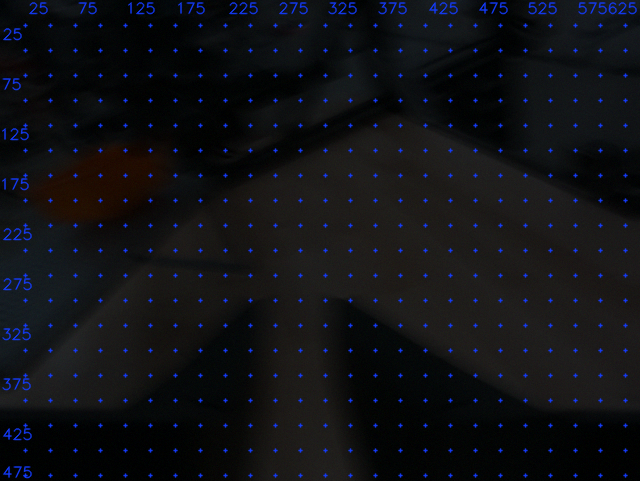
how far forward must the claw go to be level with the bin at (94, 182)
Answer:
About 13.2 inches
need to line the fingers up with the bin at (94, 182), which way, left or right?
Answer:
Left
